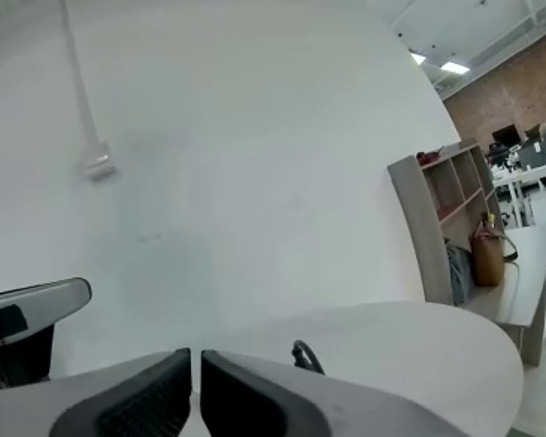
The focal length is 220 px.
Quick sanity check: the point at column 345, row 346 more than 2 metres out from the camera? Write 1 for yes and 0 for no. 0
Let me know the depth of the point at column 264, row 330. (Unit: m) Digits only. 0.653
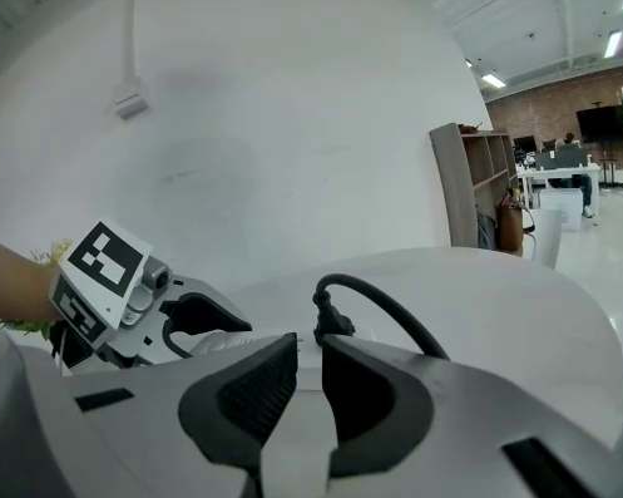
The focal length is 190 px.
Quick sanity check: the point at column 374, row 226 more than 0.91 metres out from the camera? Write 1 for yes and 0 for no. 0
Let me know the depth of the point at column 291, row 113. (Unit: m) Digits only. 0.480
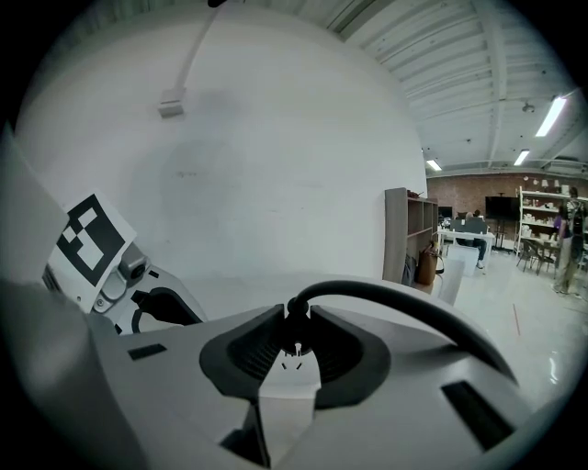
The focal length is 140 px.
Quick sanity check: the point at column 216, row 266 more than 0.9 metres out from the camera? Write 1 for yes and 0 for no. 0
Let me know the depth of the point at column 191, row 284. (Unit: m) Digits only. 0.371
